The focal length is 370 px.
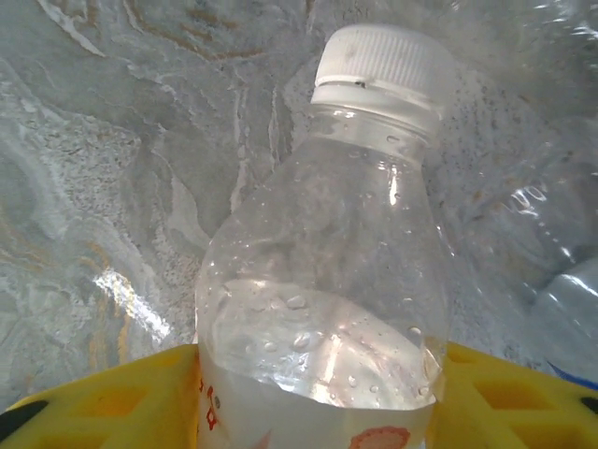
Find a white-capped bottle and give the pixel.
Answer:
[327,262]

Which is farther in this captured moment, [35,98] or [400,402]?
[35,98]

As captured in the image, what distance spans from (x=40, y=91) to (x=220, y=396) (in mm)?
121

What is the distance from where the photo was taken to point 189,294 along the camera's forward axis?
138mm

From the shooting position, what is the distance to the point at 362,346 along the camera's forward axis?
0.234ft

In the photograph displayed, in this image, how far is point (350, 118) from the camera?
0.105 metres

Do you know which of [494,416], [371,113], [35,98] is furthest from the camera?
[35,98]

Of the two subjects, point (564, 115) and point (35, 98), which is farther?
point (564, 115)

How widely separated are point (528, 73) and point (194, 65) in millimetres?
132

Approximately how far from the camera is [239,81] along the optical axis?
13.3cm

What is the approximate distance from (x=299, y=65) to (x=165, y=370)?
0.363 ft

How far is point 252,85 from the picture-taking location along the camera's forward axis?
0.439ft

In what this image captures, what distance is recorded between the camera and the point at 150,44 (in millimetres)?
128

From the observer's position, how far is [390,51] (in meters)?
0.099

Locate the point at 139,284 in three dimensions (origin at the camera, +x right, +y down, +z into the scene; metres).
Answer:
(-0.061, 0.022, 0.135)

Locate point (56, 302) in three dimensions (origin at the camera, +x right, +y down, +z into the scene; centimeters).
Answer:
(-9.0, 2.8, 13.2)

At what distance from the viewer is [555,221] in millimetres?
156

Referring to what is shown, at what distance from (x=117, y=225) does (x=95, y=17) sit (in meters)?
0.072
